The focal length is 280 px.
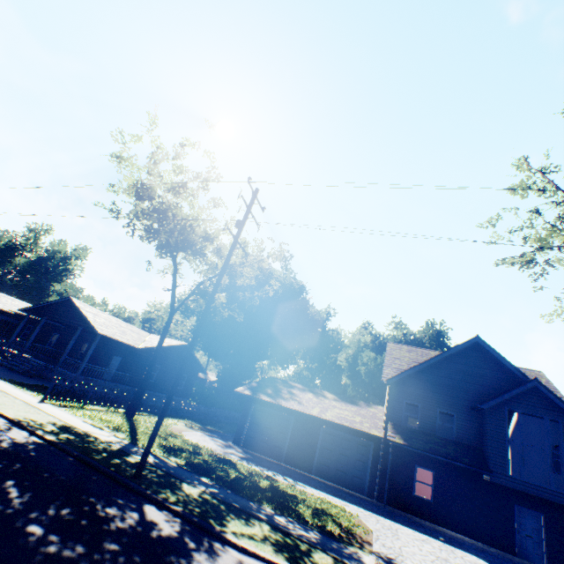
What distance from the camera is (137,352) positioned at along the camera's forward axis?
88.9 ft

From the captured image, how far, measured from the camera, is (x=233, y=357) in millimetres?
50344

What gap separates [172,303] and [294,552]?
17672 mm

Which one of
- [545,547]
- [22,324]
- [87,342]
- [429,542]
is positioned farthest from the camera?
[87,342]

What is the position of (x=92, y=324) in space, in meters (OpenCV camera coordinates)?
(-15.31, 3.45, 22.73)

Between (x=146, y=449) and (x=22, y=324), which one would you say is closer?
(x=146, y=449)

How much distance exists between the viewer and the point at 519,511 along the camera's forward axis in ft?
49.6

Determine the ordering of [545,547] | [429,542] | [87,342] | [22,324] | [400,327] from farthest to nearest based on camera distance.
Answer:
[400,327], [87,342], [22,324], [545,547], [429,542]

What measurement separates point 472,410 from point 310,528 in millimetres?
13858

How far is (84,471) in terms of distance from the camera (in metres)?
8.39

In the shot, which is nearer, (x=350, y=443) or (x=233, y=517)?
(x=233, y=517)

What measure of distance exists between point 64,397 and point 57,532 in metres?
15.9

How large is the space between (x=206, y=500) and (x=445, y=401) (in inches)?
632

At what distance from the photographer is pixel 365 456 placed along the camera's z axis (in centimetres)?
1816

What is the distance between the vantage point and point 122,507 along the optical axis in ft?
23.1

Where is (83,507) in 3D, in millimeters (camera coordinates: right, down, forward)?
(-4572, 5180, 6488)

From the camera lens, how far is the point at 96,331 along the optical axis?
2236 cm

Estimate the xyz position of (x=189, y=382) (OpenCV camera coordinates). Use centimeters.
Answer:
(-1111, 1218, 3403)

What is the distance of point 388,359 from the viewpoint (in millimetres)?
22516

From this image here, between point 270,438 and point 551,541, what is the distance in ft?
51.7

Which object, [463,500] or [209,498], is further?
[463,500]

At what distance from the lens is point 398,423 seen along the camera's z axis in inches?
725

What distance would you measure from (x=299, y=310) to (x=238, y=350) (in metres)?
12.9
